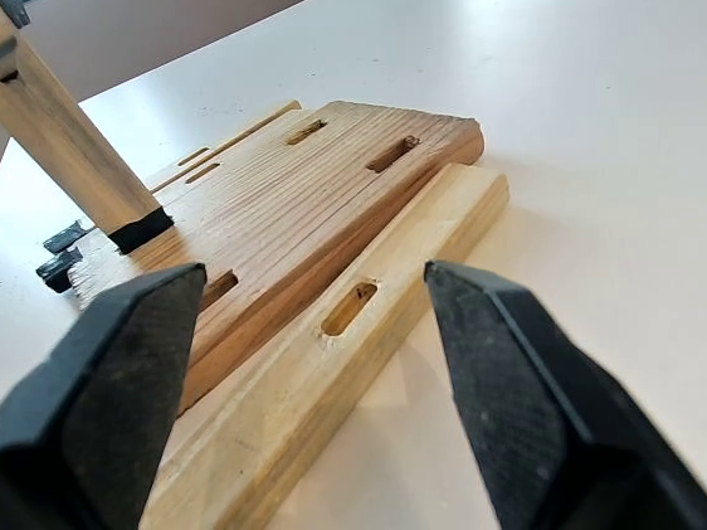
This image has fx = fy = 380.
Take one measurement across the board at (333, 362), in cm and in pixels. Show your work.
Real span ≈ 3.8 cm
Endpoints: (290, 323), (364, 391)
Span in the image = √((364 − 290)² + (391 − 323)²) = 100 px
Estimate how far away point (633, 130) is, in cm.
21.3
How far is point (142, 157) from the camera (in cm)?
41.3
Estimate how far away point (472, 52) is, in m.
0.358
